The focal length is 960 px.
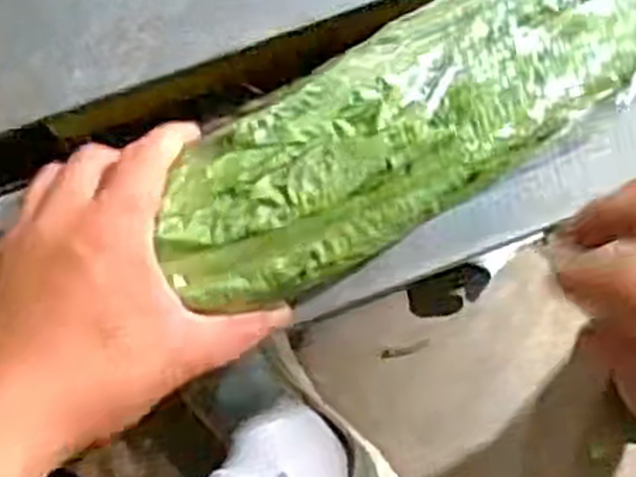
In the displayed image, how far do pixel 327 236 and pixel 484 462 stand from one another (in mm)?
527

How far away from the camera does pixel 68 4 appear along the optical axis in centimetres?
53.4

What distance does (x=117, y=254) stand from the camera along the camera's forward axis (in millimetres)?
412

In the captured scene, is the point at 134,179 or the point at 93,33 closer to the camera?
the point at 134,179

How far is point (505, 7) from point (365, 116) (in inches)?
3.58

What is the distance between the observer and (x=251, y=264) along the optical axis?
1.419 ft

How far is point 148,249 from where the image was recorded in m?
0.422

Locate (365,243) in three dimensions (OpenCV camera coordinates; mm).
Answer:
(22, 2, 433)

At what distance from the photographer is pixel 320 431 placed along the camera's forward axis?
0.814 metres

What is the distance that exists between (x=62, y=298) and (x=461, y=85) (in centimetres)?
19.5

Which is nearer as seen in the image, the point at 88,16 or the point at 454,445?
the point at 88,16

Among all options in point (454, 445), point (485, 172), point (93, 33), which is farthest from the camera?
point (454, 445)

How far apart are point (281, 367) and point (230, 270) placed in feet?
1.355

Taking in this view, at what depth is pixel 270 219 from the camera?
42.9cm

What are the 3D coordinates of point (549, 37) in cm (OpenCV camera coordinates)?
(11.0, -9.5, 44.2)

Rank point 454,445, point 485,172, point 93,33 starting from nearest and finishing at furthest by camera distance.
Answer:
point 485,172 → point 93,33 → point 454,445

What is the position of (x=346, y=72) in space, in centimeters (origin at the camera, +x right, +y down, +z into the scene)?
(1.4, -7.9, 45.7)

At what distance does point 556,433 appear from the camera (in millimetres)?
891

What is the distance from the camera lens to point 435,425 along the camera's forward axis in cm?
89.9

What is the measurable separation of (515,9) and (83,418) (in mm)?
265

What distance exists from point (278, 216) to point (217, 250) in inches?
1.20

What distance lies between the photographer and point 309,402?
2.751 ft

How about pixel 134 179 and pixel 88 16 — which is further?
pixel 88 16
